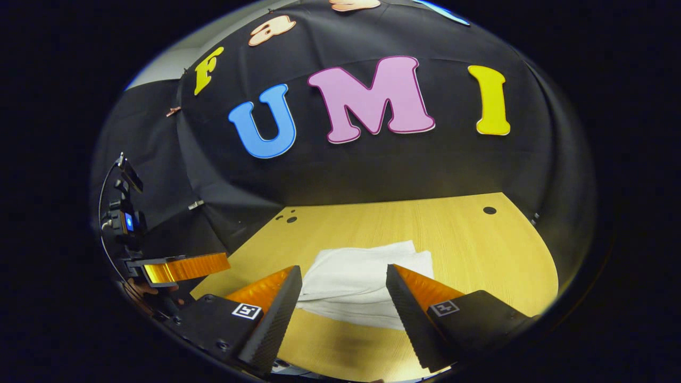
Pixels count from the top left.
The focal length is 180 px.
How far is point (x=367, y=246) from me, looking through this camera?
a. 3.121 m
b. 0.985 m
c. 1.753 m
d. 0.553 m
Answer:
d. 0.553 m
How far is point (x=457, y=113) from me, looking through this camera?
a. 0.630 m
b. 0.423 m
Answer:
b. 0.423 m
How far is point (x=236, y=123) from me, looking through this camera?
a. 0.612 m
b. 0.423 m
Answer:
a. 0.612 m
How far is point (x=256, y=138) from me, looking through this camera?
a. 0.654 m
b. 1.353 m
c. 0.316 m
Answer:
a. 0.654 m
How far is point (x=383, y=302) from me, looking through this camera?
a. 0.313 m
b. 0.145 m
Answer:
a. 0.313 m
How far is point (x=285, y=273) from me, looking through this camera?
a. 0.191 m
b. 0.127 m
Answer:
b. 0.127 m
